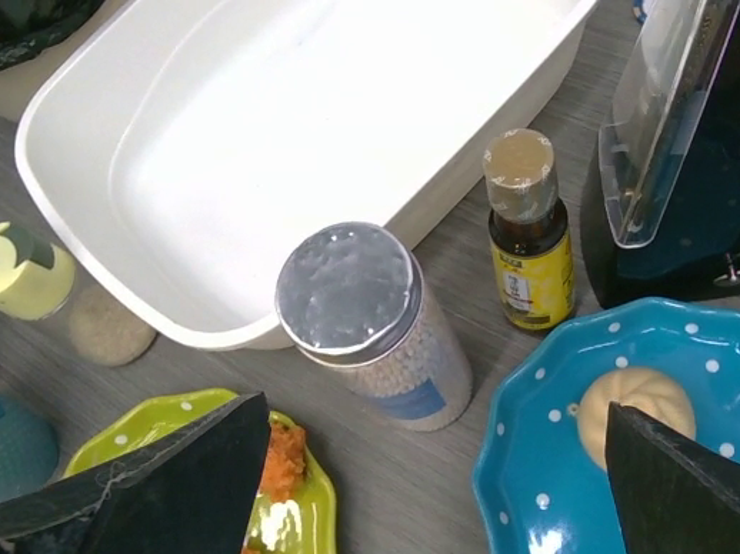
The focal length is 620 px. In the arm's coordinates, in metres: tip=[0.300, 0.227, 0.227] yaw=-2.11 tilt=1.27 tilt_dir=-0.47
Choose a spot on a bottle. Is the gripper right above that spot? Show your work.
Bottle: at (529, 214)
Spot straight below the gripper: (517, 514)
Offset right in the image ≈ 0.020 m
Offset up in the image ≈ 0.104 m
Image right, in the arm's axes = (cos(yaw), sin(yaw)) = (cos(-2.11), sin(-2.11)) = (-0.513, -0.858)
Image up, in the arm's axes = (-sin(yaw), cos(yaw)) = (0.858, -0.513)
Move = offset right × image right + offset up × image up = 0.020 × (-0.513, -0.858) + 0.104 × (0.858, -0.513) = (0.079, -0.071) m
New position = tip + move = (0.300, 0.227) + (0.079, -0.071) = (0.379, 0.156) m
Distance to move = √(0.079² + (-0.071)²) = 0.106 m
Lined up (within 0.02 m)? 0.106 ≥ 0.02, so no
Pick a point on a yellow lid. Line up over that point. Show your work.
Yellow lid: at (16, 270)
Spot straight below the gripper: (517, 514)
Offset right in the image ≈ -0.257 m
Offset up in the image ≈ 0.119 m
Image right, in the arm's axes = (cos(yaw), sin(yaw)) = (cos(-2.11), sin(-2.11)) = (-0.513, -0.858)
Image up, in the arm's axes = (-sin(yaw), cos(yaw)) = (0.858, -0.513)
Move = offset right × image right + offset up × image up = -0.257 × (-0.513, -0.858) + 0.119 × (0.858, -0.513) = (0.234, 0.159) m
New position = tip + move = (0.300, 0.227) + (0.234, 0.159) = (0.534, 0.386) m
Distance to move = √(0.234² + 0.159²) = 0.283 m
Lined up to begin with (within 0.02 m)? 0.283 ≥ 0.02, so no
